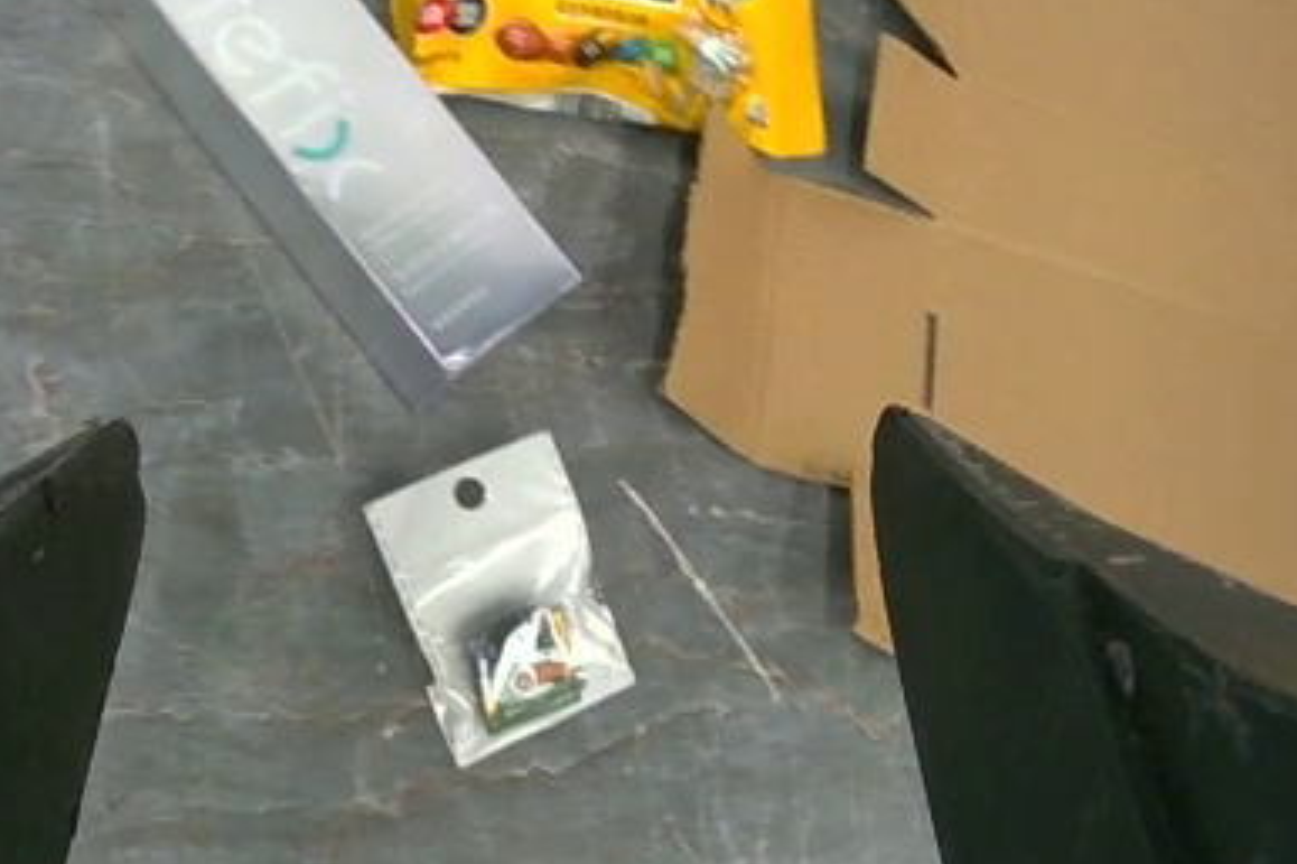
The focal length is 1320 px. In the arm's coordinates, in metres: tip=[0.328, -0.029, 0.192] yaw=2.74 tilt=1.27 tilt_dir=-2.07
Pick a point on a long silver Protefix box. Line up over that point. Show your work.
Long silver Protefix box: at (226, 5)
Going straight down, the gripper lands at: (281, 643)
Offset right in the picture ≈ -0.027 m
Offset up in the picture ≈ 0.143 m
Picture right, in the arm's axes = (cos(yaw), sin(yaw)) = (cos(2.74), sin(2.74)) = (-0.920, 0.391)
Picture up, in the arm's axes = (-sin(yaw), cos(yaw)) = (-0.391, -0.920)
Move = offset right × picture right + offset up × picture up = -0.027 × (-0.920, 0.391) + 0.143 × (-0.391, -0.920) = (-0.031, -0.142) m
New position = tip + move = (0.328, -0.029) + (-0.031, -0.142) = (0.297, -0.171) m
Length of the move = √((-0.031)² + (-0.142)²) = 0.145 m
Lined up before moving (within 0.02 m)? 0.145 ≥ 0.02, so no
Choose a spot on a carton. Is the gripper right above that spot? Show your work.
Carton: at (1147, 290)
Going straight down, the gripper lands at: (281, 643)
Offset right in the picture ≈ 0.270 m
Offset up in the picture ≈ 0.117 m
Picture right, in the arm's axes = (cos(yaw), sin(yaw)) = (cos(2.74), sin(2.74)) = (-0.920, 0.391)
Picture up, in the arm's axes = (-sin(yaw), cos(yaw)) = (-0.391, -0.920)
Move = offset right × picture right + offset up × picture up = 0.270 × (-0.920, 0.391) + 0.117 × (-0.391, -0.920) = (-0.294, -0.002) m
New position = tip + move = (0.328, -0.029) + (-0.294, -0.002) = (0.034, -0.031) m
Length of the move = √((-0.294)² + (-0.002)²) = 0.294 m
Lined up (within 0.02 m)? 0.294 ≥ 0.02, so no
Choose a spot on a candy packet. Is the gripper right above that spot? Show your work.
Candy packet: at (519, 11)
Going straight down, the gripper lands at: (281, 643)
Offset right in the picture ≈ 0.048 m
Offset up in the picture ≈ 0.158 m
Picture right, in the arm's axes = (cos(yaw), sin(yaw)) = (cos(2.74), sin(2.74)) = (-0.920, 0.391)
Picture up, in the arm's axes = (-sin(yaw), cos(yaw)) = (-0.391, -0.920)
Move = offset right × picture right + offset up × picture up = 0.048 × (-0.920, 0.391) + 0.158 × (-0.391, -0.920) = (-0.106, -0.127) m
New position = tip + move = (0.328, -0.029) + (-0.106, -0.127) = (0.222, -0.156) m
Length of the move = √((-0.106)² + (-0.127)²) = 0.165 m
Lined up (within 0.02 m)? 0.165 ≥ 0.02, so no
